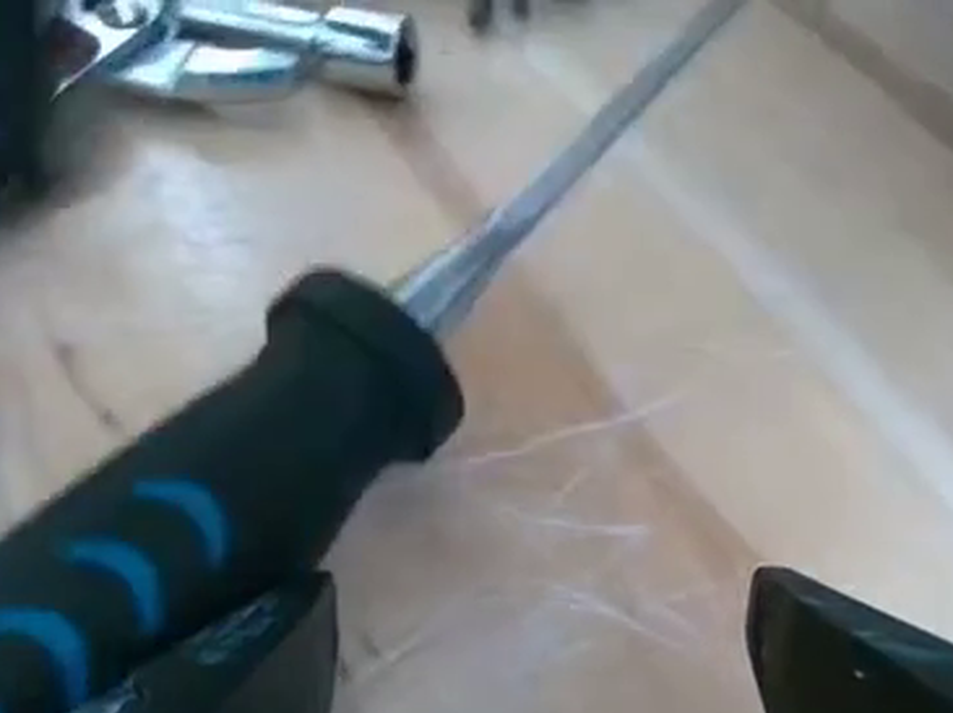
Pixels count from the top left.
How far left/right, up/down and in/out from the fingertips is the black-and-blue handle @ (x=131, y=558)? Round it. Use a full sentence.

My fingers reach the black-and-blue handle @ (x=131, y=558) once I move 0.05 m left, 0.01 m up and 0.01 m back.

